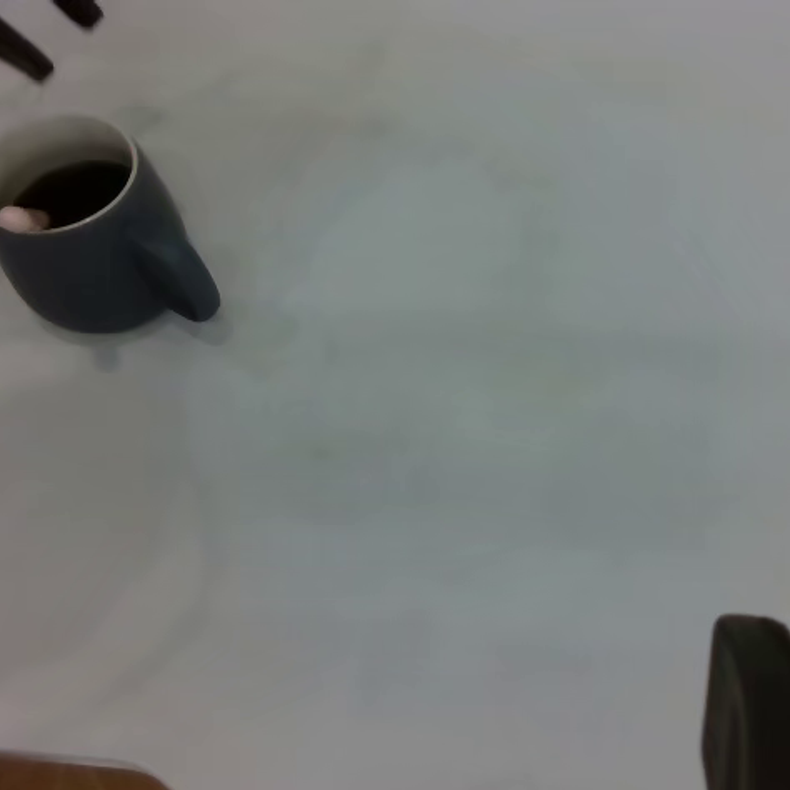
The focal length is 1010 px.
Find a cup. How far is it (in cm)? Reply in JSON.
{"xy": [104, 274], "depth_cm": 52.4}
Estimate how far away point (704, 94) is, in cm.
66.3
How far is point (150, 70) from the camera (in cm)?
67.0
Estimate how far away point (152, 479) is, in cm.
52.2
